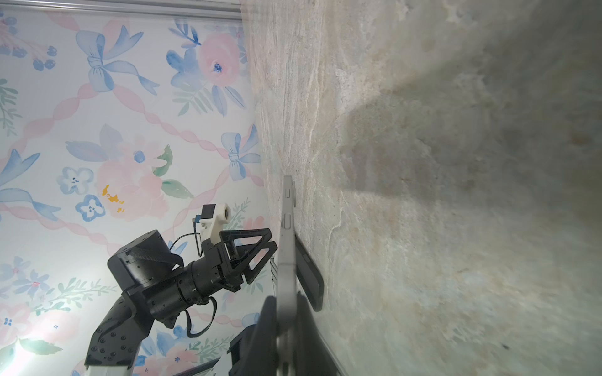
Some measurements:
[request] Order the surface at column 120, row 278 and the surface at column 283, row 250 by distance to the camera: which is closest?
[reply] the surface at column 283, row 250
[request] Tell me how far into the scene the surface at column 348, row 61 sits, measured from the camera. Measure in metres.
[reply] 0.202 metres
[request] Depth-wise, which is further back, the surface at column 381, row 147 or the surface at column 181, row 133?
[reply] the surface at column 181, row 133
